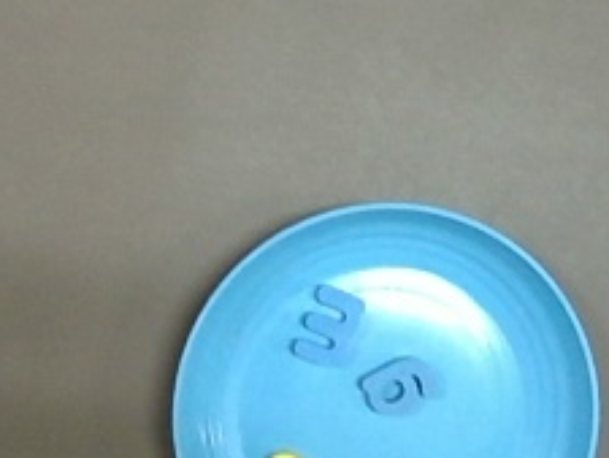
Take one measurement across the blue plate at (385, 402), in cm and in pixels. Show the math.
True span ≈ 19.7 cm
Edges: (174, 415), (599, 415)
Span in the image = 599 − 174 = 425 px
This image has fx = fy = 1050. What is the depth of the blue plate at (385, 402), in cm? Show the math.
Distance from the camera = focal length × true span ÷ span in the image = 1050 × 19.7 ÷ 425 = 48.7 cm
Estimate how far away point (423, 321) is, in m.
0.497
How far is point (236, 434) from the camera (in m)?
0.492
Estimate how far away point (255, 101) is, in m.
0.491
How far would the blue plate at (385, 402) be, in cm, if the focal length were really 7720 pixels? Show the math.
Distance from the camera = focal length × true span ÷ span in the image = 7720 × 19.7 ÷ 425 = 357.8 cm
